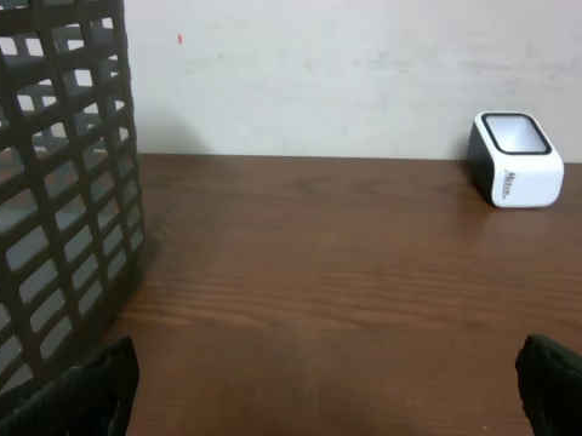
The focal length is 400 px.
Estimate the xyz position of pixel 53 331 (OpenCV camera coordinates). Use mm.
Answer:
(-143, 69, 249)

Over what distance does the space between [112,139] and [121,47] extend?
0.063m

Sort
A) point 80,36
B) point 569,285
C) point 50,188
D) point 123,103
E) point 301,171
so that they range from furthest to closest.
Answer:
1. point 301,171
2. point 569,285
3. point 123,103
4. point 80,36
5. point 50,188

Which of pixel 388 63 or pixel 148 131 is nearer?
pixel 388 63

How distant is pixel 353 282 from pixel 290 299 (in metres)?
0.062

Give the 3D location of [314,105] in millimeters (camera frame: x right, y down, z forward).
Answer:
(35, -164, 574)

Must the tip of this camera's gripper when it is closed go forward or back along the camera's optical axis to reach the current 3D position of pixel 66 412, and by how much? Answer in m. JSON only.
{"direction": "back", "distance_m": 0.021}

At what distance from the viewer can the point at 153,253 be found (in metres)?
0.413

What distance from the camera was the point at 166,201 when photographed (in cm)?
50.7

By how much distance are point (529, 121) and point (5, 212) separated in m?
0.546

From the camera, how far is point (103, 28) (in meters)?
0.256

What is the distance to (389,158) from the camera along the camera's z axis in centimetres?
60.5

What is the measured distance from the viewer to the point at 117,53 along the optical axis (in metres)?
0.274

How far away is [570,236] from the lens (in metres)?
0.412

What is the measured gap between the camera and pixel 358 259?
393 millimetres

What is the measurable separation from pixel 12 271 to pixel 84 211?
0.061 metres

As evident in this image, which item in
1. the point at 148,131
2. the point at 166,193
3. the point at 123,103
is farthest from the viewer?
the point at 148,131

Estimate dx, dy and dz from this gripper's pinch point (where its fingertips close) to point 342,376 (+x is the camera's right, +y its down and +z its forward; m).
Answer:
(0.030, 0.080, 0.185)

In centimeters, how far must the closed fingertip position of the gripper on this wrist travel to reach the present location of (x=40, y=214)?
19.1

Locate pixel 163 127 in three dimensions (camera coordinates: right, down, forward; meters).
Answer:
(-0.193, -0.137, 0.616)

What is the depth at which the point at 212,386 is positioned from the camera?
0.913ft

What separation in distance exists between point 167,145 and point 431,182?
40.2 centimetres

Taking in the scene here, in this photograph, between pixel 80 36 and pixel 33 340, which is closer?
pixel 33 340

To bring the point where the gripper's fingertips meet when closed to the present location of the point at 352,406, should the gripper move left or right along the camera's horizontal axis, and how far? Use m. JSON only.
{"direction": "right", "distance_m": 0.034}

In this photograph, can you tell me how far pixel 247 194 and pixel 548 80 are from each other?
0.449 metres

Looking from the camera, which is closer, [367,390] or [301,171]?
[367,390]

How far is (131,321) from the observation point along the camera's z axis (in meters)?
0.334
